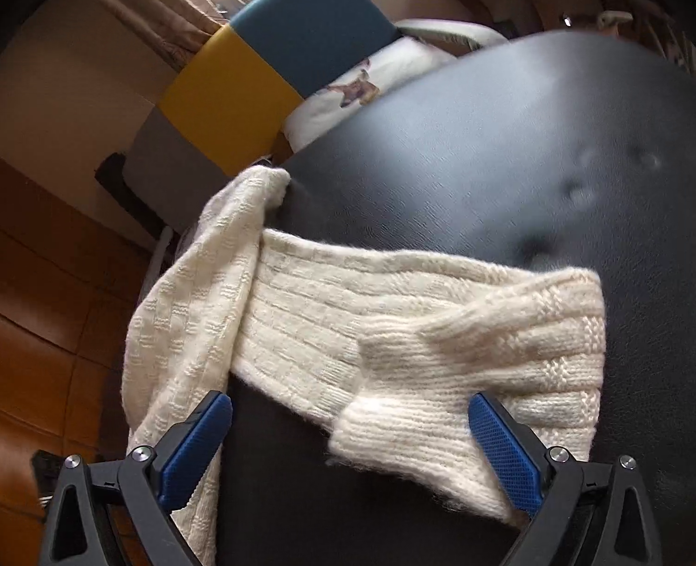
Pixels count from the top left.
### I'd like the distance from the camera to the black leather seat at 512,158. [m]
0.187 m.

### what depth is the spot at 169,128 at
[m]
0.730 m.

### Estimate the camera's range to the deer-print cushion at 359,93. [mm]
574 mm.

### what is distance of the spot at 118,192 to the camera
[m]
0.883 m.

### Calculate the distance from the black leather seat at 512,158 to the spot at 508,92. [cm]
11.8 cm.

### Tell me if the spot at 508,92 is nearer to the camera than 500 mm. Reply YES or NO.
YES.

